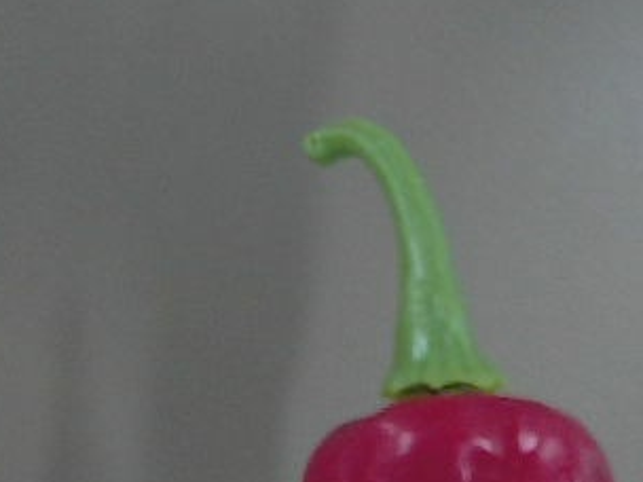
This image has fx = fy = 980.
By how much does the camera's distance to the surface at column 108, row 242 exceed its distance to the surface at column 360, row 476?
The surface at column 108, row 242 is 12.6 cm farther back.
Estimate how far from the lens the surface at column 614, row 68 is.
About 27.0 cm from the camera.
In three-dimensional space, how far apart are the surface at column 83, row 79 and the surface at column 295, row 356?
My estimate is 8.9 cm.
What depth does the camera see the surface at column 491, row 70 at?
It's 26.7 cm away.
